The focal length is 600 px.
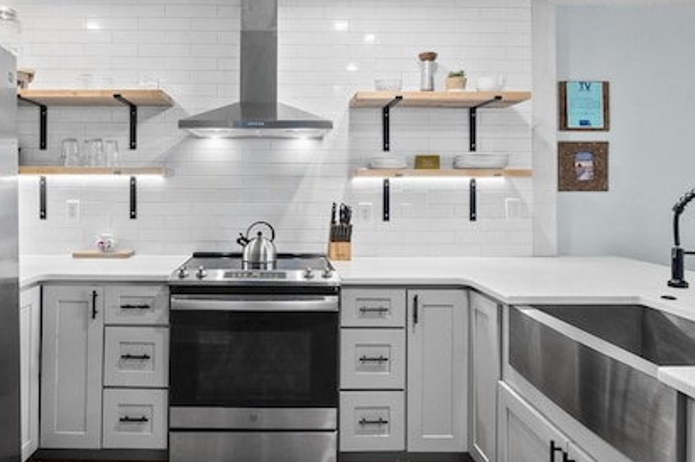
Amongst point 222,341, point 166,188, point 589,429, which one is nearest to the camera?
point 589,429

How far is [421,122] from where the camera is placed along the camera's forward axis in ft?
11.7

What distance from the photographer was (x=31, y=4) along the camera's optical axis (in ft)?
10.8

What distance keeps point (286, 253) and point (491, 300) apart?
4.20ft

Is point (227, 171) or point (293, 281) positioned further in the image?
point (227, 171)

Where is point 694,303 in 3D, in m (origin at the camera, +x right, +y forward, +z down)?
(1.19, 2.22, 0.25)

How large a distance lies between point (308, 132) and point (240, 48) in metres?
0.60

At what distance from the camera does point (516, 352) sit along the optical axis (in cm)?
237

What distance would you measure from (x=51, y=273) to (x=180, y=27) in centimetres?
159

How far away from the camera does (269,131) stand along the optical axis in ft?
9.99

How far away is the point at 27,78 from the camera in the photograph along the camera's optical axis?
3.10 meters

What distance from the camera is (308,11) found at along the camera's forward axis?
3.43 meters

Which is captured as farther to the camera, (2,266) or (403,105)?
(403,105)

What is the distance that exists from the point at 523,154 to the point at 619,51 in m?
0.88

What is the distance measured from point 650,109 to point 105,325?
3.33 meters

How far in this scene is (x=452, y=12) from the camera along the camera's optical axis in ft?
11.6

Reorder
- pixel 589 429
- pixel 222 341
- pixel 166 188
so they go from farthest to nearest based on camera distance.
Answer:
pixel 166 188 > pixel 222 341 > pixel 589 429

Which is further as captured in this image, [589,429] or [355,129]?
[355,129]

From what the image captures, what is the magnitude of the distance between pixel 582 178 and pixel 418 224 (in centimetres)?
104

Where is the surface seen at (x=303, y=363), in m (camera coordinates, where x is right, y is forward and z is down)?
(-0.20, 2.72, 0.59)

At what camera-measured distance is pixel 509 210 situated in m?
3.65

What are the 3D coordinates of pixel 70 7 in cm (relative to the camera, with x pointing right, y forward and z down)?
(-161, 329, -130)

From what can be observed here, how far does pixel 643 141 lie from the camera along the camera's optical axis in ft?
12.4
